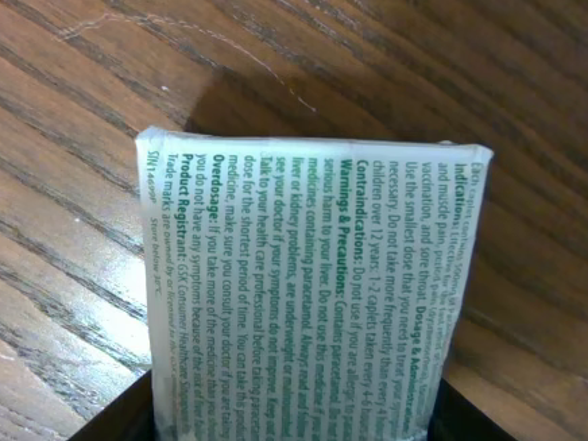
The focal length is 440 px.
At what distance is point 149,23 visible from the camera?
81 millimetres

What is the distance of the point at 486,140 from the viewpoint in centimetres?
8.7

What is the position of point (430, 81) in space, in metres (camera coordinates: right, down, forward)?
(0.026, -0.027, 0.084)

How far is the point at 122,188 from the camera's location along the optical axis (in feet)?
0.290

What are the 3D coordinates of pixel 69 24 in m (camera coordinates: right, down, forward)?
(-0.042, -0.037, 0.081)

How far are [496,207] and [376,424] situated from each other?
49mm

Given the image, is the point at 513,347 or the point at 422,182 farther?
the point at 513,347

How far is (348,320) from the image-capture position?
0.226 ft

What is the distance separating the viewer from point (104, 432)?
6.1 cm

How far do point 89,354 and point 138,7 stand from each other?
0.242 ft

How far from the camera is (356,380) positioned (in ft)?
0.232

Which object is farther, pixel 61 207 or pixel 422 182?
pixel 61 207

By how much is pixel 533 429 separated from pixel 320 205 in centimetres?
8.2

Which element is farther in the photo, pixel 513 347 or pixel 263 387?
pixel 513 347

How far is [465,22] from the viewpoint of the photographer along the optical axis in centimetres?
8.2

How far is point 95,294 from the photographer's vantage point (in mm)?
94

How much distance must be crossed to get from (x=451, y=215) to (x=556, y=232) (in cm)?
3.9

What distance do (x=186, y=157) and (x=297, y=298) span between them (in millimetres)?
27

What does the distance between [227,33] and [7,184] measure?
0.179 ft

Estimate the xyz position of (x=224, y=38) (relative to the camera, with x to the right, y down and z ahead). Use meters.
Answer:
(-0.013, -0.034, 0.082)

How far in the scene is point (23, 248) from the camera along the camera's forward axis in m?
0.091
